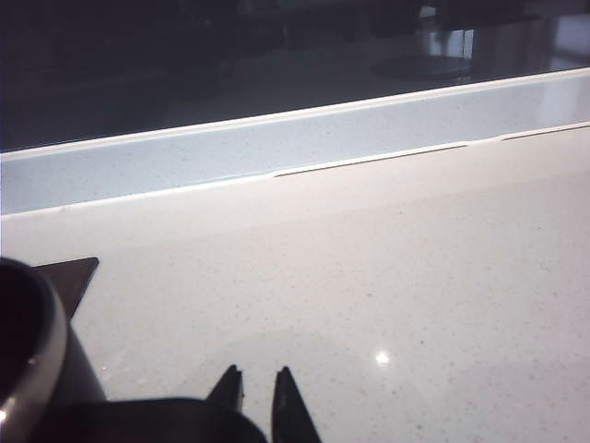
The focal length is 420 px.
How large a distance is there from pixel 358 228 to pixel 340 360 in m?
0.13

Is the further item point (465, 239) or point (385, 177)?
point (385, 177)

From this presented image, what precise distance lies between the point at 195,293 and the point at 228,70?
0.22 metres

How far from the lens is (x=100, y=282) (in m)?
0.28

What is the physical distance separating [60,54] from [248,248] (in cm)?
23.5

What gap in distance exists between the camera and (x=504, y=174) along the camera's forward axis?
0.37 meters

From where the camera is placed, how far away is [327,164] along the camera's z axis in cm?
41.7

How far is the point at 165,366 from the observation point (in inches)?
8.28

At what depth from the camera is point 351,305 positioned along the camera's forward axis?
0.773ft

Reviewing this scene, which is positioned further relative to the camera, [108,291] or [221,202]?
[221,202]

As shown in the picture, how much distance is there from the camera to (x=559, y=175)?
1.177 feet

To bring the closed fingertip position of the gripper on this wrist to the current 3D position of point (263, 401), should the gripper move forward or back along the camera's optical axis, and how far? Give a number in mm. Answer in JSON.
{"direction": "forward", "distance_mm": 91}

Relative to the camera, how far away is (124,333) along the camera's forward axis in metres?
0.23

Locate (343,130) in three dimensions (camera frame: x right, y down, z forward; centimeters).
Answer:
(4.2, -8.7, 40.6)

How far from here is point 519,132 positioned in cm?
44.2

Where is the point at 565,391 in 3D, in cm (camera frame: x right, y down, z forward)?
(11.1, 7.2, 17.6)

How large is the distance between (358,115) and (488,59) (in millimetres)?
148

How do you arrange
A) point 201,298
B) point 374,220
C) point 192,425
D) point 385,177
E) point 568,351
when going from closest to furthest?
point 192,425 < point 568,351 < point 201,298 < point 374,220 < point 385,177

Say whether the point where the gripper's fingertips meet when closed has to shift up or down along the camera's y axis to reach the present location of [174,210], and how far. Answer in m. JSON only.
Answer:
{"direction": "up", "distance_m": 0.045}

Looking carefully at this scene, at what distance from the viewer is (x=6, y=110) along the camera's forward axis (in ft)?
1.20

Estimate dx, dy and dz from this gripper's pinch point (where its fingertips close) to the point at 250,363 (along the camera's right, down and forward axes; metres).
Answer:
(-0.016, 0.033, 0.111)

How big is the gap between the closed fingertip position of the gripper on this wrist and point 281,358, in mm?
115

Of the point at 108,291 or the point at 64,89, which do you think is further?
the point at 64,89

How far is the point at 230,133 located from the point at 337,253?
0.17 m

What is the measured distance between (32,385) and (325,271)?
21.0 cm

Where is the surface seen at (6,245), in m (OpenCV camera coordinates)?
(-0.237, 0.020, 0.339)

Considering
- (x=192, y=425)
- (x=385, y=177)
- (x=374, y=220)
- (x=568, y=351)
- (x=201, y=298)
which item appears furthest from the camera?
(x=385, y=177)
